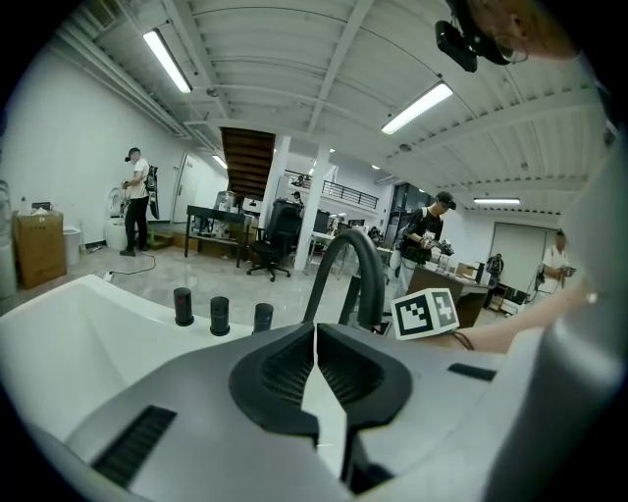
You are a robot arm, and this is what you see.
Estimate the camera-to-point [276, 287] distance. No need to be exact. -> 196 cm
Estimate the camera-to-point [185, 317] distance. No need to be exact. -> 28 cm
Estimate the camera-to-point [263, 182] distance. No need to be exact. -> 408 cm
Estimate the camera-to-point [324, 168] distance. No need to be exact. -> 275 cm
